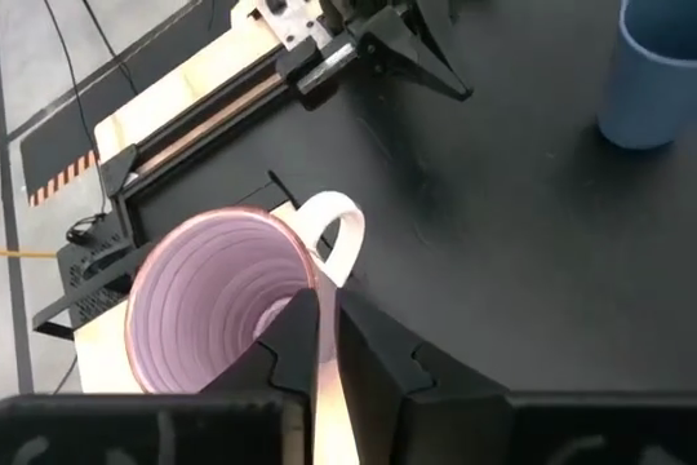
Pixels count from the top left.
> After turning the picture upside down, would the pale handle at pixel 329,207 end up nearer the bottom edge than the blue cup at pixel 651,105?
no
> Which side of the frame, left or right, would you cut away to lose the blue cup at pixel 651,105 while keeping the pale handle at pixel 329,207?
right
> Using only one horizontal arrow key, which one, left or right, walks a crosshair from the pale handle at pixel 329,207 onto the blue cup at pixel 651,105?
right
